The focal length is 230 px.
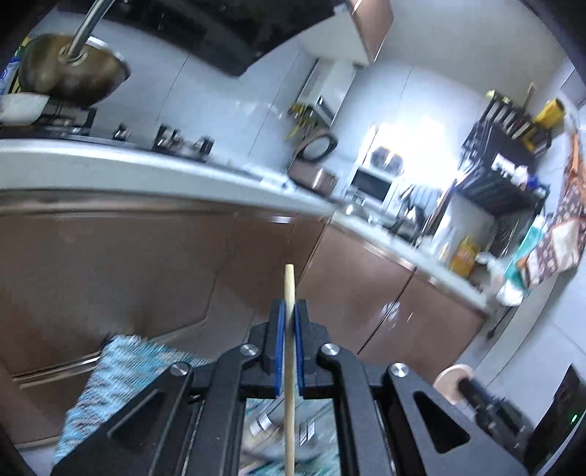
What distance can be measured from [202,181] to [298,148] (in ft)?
3.804

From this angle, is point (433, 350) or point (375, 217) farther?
point (375, 217)

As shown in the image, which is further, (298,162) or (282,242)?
(298,162)

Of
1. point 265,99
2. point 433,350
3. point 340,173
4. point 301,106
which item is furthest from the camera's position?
point 340,173

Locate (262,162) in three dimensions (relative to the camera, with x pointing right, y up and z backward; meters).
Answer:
(-0.169, 0.508, -1.291)

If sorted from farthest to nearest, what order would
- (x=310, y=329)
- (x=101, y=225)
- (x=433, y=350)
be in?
(x=433, y=350)
(x=101, y=225)
(x=310, y=329)

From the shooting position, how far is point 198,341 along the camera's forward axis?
60.3 cm

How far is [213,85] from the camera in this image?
2.438ft

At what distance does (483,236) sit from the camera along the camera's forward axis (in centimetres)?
107.3

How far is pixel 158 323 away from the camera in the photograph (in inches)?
16.69

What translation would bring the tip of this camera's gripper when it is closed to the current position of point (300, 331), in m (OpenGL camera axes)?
(0.005, -0.004, 0.033)

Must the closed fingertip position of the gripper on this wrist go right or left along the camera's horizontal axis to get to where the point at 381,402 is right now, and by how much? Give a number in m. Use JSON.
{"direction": "right", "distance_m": 0.036}

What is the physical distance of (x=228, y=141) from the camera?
100.3 cm

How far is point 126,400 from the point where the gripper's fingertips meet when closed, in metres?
0.350

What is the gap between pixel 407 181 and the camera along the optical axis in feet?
4.423

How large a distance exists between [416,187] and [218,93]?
1102 millimetres

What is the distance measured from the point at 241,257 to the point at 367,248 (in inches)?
23.09

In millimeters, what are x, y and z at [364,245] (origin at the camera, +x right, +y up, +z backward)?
(325, 5, -942)

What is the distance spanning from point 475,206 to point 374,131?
0.890m

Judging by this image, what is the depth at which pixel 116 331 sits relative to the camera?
32.1 centimetres

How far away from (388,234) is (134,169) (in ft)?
3.067

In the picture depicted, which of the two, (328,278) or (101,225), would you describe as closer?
(101,225)

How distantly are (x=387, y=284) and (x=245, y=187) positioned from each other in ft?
2.453

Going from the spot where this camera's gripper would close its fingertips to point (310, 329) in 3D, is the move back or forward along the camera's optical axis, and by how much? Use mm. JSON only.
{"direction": "back", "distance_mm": 33}

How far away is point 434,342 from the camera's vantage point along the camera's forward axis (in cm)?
80.5

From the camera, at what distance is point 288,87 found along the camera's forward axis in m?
1.088

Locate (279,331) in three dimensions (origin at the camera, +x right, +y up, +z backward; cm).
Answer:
(-0.5, -3.9, -9.7)
